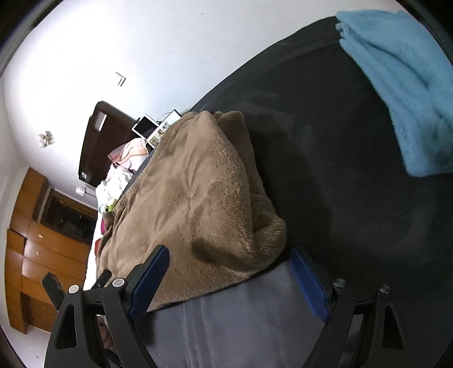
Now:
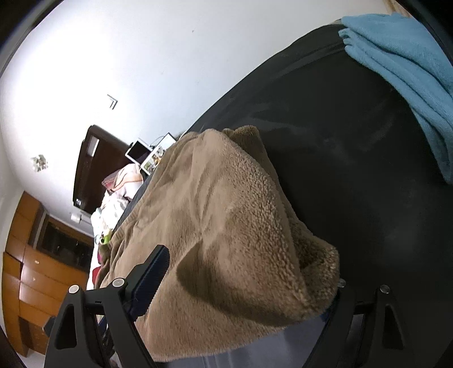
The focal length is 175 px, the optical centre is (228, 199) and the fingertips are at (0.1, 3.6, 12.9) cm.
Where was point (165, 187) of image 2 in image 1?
[164, 160]
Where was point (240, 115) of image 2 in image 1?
[237, 98]
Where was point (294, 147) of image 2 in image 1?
[273, 131]
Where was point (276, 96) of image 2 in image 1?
[269, 83]
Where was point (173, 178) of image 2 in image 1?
[172, 152]
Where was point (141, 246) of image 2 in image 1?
[141, 209]
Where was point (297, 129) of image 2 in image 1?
[280, 116]
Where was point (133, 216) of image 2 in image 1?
[136, 185]
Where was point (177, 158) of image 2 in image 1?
[176, 135]
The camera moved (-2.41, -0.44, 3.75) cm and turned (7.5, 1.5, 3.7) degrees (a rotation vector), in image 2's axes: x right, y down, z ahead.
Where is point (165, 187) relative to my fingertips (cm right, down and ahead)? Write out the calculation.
In image 1: (164, 160)
Lens distortion: small
Corrected for the turn = (164, 160) rotated by (-7.5, -1.5, -3.7) degrees = (158, 187)
Parallax in x = 158 − 165 = -7 px, too small to triangulate
Estimated depth ≈ 25.6 cm
Right of the camera ≈ -9.7 cm
Down from the camera ≈ -1.8 cm
From the fingertips = (right, down, depth) − fingertips = (-9.7, -1.8, 25.6) − (0.1, 3.6, 12.9) = (-9.8, -5.4, 12.7) cm
Between the fingers? no
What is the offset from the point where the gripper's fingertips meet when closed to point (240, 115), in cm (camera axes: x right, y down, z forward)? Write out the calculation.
In image 1: (237, 98)
Lens distortion: too large to triangulate
Estimated depth ≈ 28.4 cm
Right of the camera ≈ 2.1 cm
Down from the camera ≈ -14.9 cm
From the fingertips = (right, down, depth) − fingertips = (2.1, -14.9, 28.4) − (0.1, 3.6, 12.9) = (2.0, -18.5, 15.5) cm
Between the fingers? no
